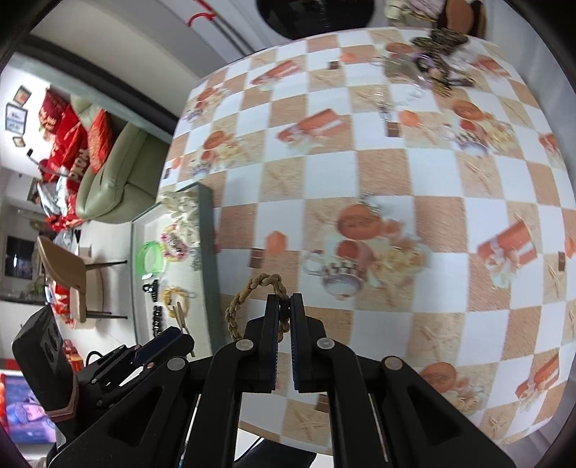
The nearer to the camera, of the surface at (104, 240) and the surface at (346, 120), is the surface at (346, 120).
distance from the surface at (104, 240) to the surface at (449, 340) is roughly 259.5 cm
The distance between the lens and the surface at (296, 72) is 31.2 cm.
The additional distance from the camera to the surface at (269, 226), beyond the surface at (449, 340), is 11.4 cm.
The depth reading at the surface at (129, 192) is 87.4 cm.
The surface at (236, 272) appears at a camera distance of 29.7 cm.
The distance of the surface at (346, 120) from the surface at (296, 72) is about 16.2 cm.
